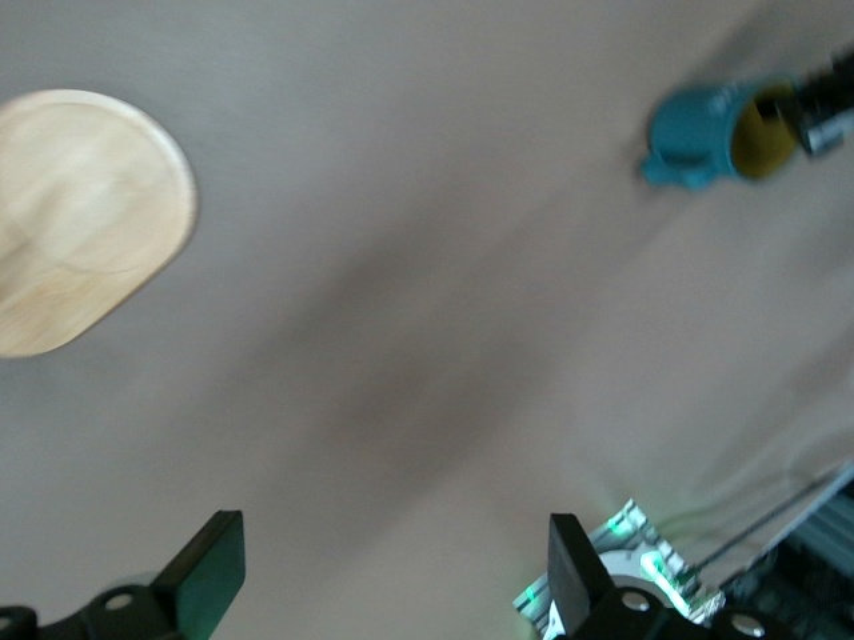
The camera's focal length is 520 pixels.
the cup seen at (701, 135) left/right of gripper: right
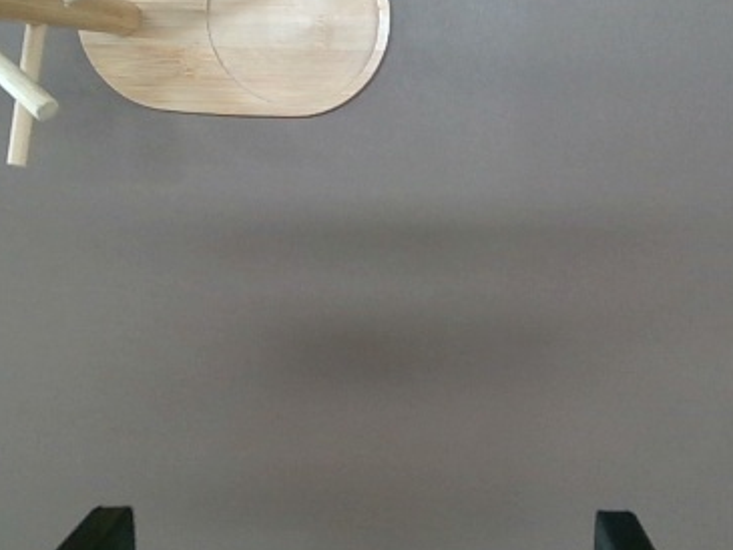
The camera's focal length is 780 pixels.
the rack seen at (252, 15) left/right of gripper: left
